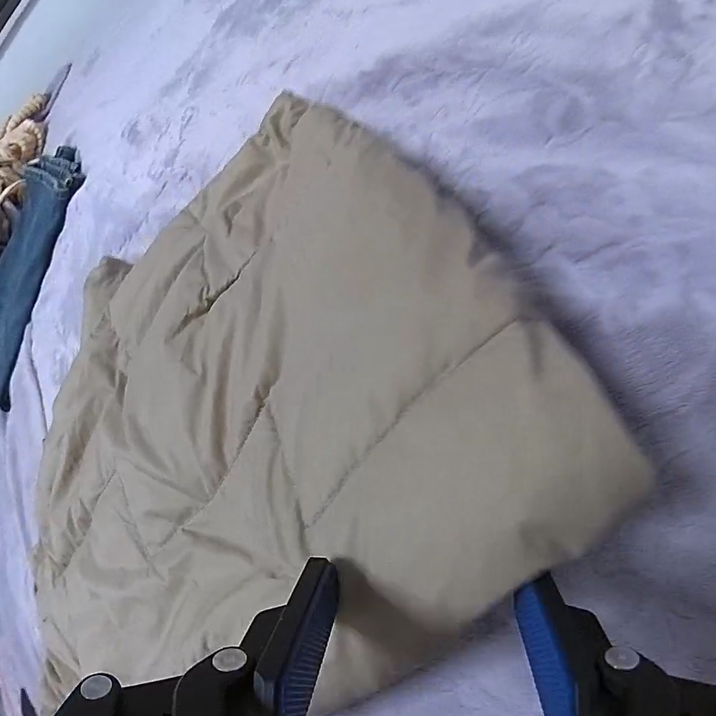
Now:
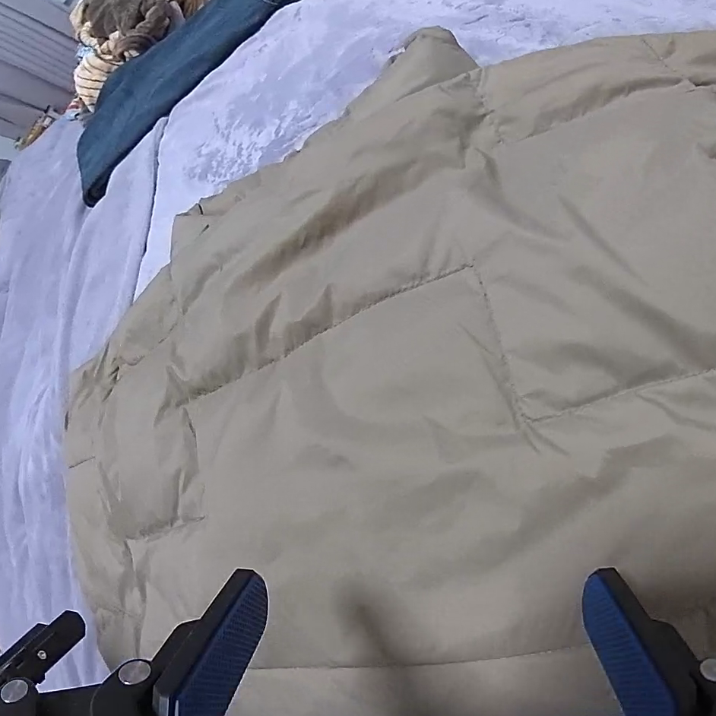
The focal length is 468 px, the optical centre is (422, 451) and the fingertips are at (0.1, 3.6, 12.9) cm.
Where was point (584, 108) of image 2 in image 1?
[155, 309]
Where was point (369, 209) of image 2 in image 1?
[88, 437]
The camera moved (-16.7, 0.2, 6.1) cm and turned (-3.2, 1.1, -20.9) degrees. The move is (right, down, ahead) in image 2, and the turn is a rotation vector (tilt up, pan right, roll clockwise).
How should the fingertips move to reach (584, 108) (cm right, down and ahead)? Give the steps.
Match in image 1: (155, 309)
Lens distortion: too large to triangulate
Depth ≈ 13.3 cm
Right of the camera ≈ 6.1 cm
Down from the camera ≈ -13.0 cm
From the fingertips = (right, down, depth) - fingertips = (6.1, -13.0, 13.3) - (0.1, 3.6, 12.9) = (6.0, -16.6, 0.4) cm
If I closed now, would that point be between the fingertips? no
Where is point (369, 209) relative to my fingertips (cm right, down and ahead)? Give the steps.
Match in image 1: (88, 437)
Lens distortion: too large to triangulate
Depth ≈ 16.2 cm
Right of the camera ≈ -2.0 cm
Down from the camera ≈ -9.3 cm
From the fingertips = (right, down, depth) - fingertips = (-2.0, -9.3, 16.2) - (0.1, 3.6, 12.9) = (-2.1, -12.9, 3.3) cm
If I closed now, would that point be between the fingertips? no
